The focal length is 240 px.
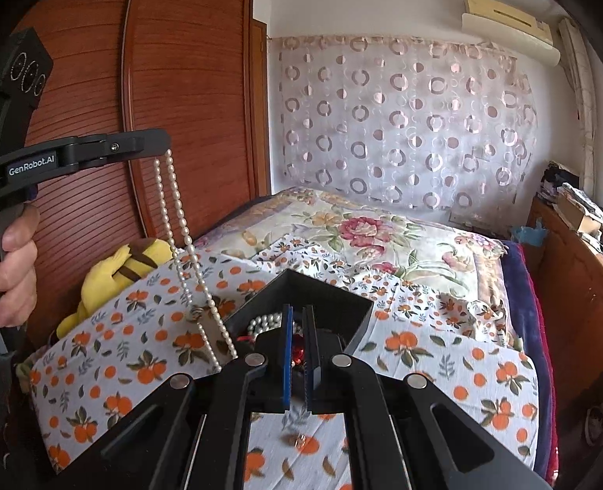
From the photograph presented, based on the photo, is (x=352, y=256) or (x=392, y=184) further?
(x=392, y=184)

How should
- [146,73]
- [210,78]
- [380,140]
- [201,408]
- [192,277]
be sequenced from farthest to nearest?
1. [380,140]
2. [210,78]
3. [146,73]
4. [192,277]
5. [201,408]

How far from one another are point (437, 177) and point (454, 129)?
44.2 centimetres

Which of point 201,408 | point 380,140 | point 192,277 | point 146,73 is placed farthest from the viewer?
point 380,140

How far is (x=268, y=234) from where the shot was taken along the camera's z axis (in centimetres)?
103.6

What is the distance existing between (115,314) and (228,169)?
1.019m

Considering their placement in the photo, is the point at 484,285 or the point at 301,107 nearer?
the point at 484,285

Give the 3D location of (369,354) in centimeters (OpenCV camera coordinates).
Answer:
(8.3, 13.3, 26.4)

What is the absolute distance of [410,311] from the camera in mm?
664

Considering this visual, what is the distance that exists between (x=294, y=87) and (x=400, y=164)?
117.2 centimetres

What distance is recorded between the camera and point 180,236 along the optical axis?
1.004m

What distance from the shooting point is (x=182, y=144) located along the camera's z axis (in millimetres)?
883

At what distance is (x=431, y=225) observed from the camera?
1.162m

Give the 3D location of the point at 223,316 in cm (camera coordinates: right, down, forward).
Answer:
(-11.2, 10.3, 32.2)

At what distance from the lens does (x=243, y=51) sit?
0.971m

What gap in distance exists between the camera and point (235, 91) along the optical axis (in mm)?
1052

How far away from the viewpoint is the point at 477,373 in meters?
0.212

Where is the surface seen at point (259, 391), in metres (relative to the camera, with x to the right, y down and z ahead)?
(-0.013, 0.047, 0.066)

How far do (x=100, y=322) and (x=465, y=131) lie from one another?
2.198 meters

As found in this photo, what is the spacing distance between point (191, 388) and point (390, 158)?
6.771 ft

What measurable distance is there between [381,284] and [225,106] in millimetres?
1088

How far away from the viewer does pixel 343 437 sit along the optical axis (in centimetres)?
17.6
